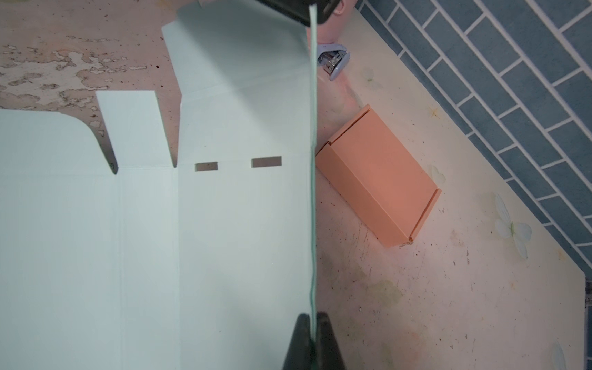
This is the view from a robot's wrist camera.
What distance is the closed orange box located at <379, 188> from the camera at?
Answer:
280 mm.
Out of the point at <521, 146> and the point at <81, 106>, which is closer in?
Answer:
The point at <81, 106>.
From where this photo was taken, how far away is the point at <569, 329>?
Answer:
377 mm.
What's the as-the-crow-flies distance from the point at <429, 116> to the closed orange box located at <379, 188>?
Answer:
262 mm.
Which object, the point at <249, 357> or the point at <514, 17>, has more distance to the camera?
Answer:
The point at <514, 17>.
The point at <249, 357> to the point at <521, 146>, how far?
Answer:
582 mm.
